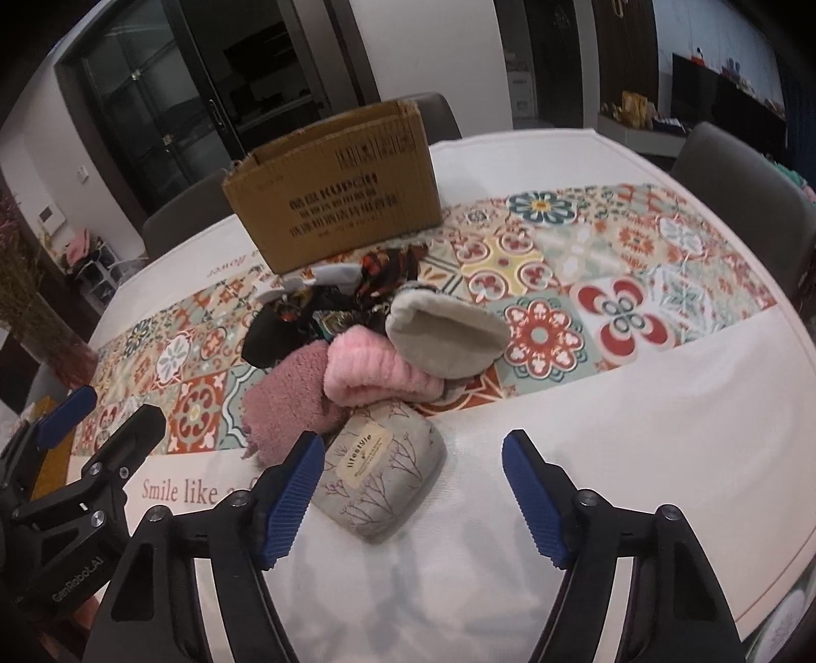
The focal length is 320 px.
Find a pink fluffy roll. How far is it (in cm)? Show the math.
Pixel: (373, 370)
Edge pixels: (380, 335), (384, 400)
Size in pixels = sqrt((384 - 380)^2 + (400 - 335)^2) = 65 px
Actual size ≈ 4.6 cm
Depth = focal length * actual size / size in pixels = 320 * 4.6 / 65 = 22.6 cm
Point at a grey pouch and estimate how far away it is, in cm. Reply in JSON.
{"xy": [382, 473], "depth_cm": 18.7}
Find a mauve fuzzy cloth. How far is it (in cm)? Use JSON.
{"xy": [287, 397], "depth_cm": 22.3}
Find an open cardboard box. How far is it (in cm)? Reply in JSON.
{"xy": [337, 204], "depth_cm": 31.6}
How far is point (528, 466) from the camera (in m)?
0.092
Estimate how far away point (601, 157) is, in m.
0.430
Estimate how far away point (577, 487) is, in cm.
17.7
